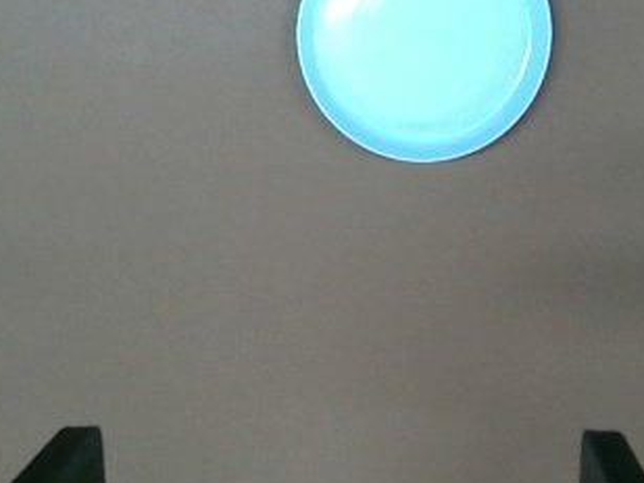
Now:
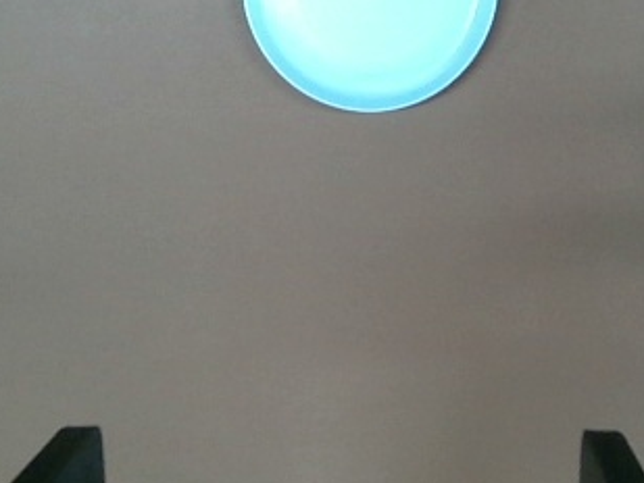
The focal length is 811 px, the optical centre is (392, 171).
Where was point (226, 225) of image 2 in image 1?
[258, 260]
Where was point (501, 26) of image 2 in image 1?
[549, 87]
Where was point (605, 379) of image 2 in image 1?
hidden
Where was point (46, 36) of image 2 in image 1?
[101, 59]
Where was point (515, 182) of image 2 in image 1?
[550, 242]
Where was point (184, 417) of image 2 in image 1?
[198, 448]
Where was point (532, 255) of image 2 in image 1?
[561, 317]
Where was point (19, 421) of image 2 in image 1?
[34, 436]
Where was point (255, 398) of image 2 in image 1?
[270, 436]
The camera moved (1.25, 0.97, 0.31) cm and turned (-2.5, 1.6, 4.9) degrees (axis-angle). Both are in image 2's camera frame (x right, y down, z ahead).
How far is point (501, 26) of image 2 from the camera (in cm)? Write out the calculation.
In image 1: (549, 87)
Lens distortion: small
Without the rotation = (549, 87) rotated by (2.5, -1.6, -4.9) degrees = (517, 39)
Parallax in x = 517 - 501 = 16 px
Pixels from centre = 517 - 392 = 125 px
Depth = (focal length * move right - pixels from centre * move ahead) / parallax = (811 * 1.25 - 125 * 0.31) / 16 = (1013.75 - 38.75) / 16 = 975 / 16 = 60.9 cm
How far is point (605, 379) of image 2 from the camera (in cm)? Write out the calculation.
In image 1: hidden, so can't triangulate
Depth by eye ~ 64.5 cm
